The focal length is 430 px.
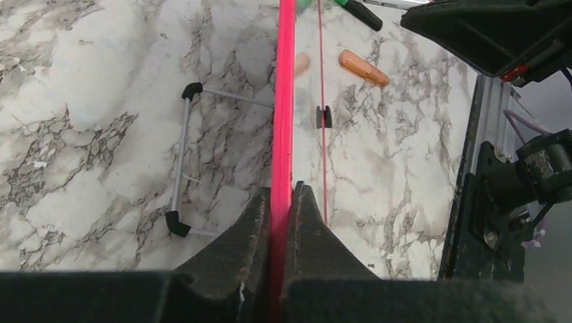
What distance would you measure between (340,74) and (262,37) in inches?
4.71

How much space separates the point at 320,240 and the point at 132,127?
0.327m

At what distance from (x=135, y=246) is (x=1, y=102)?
15.1cm

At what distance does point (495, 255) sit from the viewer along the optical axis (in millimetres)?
580

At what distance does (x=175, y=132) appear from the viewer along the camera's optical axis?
40.6 cm

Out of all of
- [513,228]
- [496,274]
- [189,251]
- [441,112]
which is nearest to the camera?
[189,251]

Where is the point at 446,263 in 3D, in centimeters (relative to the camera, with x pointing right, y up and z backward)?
(19.9, -12.6, -53.4)

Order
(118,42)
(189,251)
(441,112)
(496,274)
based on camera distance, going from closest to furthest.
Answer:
(189,251) < (118,42) < (496,274) < (441,112)

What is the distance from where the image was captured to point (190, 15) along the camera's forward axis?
47.7cm

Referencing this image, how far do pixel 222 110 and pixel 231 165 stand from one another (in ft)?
0.200

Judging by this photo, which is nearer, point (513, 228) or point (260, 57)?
point (260, 57)

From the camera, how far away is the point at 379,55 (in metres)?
0.652

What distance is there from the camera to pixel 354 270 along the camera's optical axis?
8.0 centimetres

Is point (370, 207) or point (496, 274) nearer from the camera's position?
point (370, 207)

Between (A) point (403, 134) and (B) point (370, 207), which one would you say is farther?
(A) point (403, 134)

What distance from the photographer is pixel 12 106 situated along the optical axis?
1.117 feet

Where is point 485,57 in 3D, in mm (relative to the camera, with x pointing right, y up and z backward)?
(140, 73, -294)

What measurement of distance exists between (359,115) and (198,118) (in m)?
0.230

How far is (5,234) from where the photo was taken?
306mm

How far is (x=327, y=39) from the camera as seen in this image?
23.52 inches

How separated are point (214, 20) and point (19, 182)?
26.9 centimetres

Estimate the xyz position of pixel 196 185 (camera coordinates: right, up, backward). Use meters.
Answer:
(-0.080, -0.021, -0.396)

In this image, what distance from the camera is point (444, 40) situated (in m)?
0.295
